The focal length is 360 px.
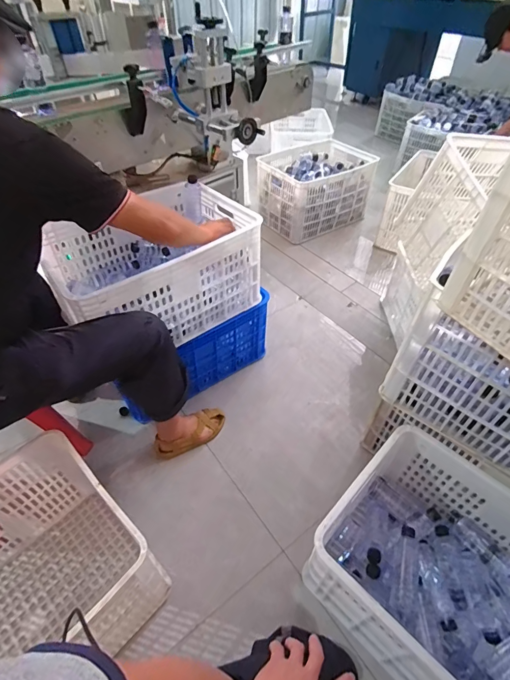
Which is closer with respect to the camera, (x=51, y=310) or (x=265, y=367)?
(x=51, y=310)

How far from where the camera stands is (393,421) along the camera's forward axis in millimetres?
1091

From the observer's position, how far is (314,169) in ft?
6.912

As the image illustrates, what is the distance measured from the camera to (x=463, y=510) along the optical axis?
97.4cm

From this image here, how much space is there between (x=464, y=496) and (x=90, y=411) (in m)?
1.266

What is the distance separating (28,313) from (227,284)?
57.3cm

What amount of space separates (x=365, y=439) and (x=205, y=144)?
1.279 metres

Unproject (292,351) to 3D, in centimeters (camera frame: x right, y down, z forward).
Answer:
(16.4, 4.9, 161.4)

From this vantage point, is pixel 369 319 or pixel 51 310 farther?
pixel 369 319

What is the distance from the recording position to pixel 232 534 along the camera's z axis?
1.087m

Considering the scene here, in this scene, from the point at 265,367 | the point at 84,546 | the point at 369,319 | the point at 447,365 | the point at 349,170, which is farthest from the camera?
the point at 349,170

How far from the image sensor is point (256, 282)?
1.256 m

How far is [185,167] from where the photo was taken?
1.594 m

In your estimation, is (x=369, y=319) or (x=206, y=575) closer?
(x=206, y=575)

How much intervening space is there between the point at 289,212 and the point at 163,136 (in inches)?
35.79

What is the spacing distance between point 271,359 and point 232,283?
0.500m

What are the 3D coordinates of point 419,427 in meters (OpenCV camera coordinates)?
(0.449, 0.238, 0.994)

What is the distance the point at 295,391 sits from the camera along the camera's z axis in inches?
57.52

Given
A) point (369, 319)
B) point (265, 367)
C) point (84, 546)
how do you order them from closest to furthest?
point (84, 546) → point (265, 367) → point (369, 319)

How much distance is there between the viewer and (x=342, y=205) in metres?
2.144

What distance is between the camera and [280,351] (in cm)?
160.9

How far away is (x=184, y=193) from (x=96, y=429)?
3.096 feet

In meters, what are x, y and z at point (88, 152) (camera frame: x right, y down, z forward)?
(-0.533, -0.602, 1.169)
